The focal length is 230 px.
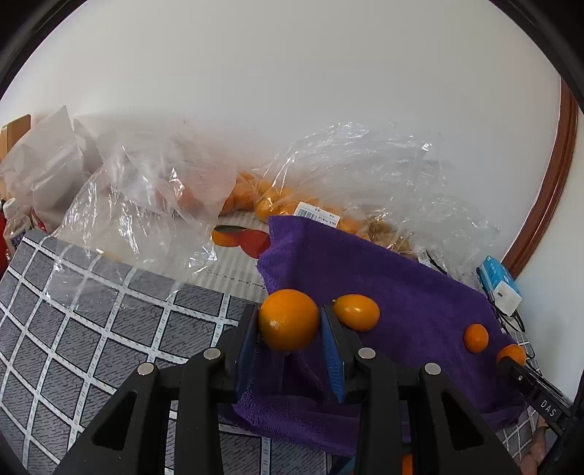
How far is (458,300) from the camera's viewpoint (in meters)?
0.255

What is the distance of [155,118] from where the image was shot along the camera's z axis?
11.42 inches

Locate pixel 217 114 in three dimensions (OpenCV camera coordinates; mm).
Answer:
(-114, -223, 295)

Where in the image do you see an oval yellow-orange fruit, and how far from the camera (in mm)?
[356,312], 177 mm

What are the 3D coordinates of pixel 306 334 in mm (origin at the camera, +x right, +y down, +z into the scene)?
(8, 38, 102)

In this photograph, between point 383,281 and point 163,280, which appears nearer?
point 163,280

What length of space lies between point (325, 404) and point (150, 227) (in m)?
0.205

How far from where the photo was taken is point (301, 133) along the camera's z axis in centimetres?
31.4

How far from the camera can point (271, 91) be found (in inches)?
10.85

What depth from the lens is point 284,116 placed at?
0.983 feet

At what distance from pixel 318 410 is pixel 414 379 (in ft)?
0.265

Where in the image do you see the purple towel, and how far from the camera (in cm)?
(408, 292), 25.5 cm

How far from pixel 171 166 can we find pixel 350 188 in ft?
0.796

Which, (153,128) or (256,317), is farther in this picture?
(153,128)

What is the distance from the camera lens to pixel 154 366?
0.063m

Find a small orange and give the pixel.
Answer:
[476,337]

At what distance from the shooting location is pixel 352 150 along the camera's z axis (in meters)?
0.285

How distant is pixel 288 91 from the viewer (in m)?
0.276

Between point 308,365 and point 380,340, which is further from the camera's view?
point 380,340

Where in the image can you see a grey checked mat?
(91, 311)

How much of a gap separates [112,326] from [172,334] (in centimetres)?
5.0
